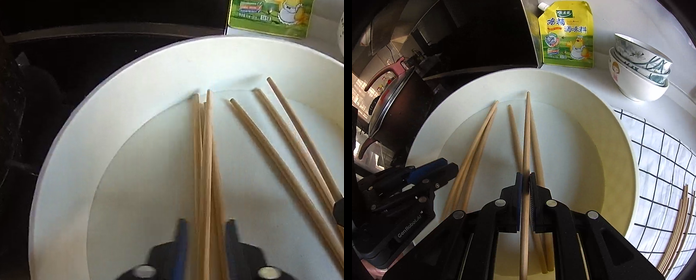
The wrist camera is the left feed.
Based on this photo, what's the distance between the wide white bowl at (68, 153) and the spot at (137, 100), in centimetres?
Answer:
~6.9 cm.
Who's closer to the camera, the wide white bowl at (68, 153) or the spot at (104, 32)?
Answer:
The wide white bowl at (68, 153).
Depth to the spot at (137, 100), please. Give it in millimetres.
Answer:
~184 mm.
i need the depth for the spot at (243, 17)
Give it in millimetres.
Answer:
~318 mm.
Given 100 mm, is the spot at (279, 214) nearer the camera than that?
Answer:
Nope.
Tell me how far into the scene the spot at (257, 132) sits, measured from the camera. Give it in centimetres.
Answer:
~19.3 cm.
